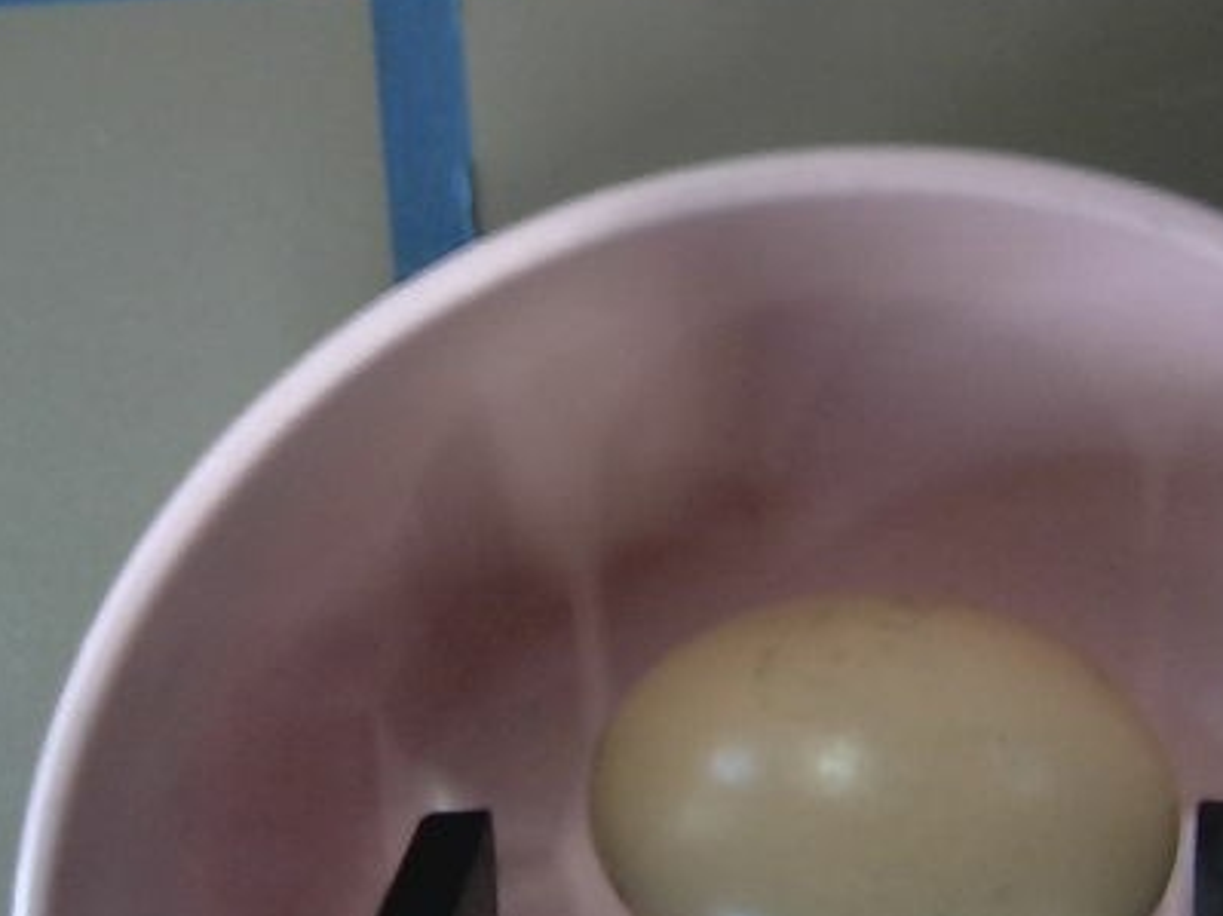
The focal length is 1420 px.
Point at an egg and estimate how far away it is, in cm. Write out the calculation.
Position in the image: (884, 810)
Edges: (594, 779), (1175, 851)
Apparent span = √((1175 - 594)² + (851 - 779)²) = 585 px
Physical span ≈ 5.7 cm
Depth = focal length × physical span / apparent span = 1420 × 5.7 / 585 = 13.8 cm
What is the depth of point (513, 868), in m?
0.163
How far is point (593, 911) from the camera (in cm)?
16.4
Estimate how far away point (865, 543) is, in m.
0.161
